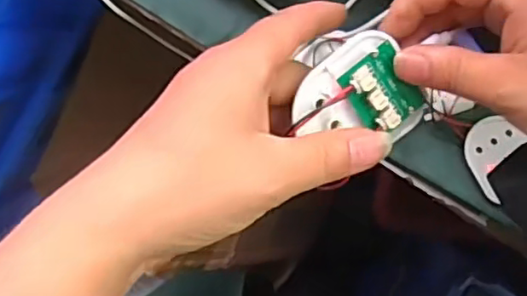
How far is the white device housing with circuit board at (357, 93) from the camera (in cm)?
25.9
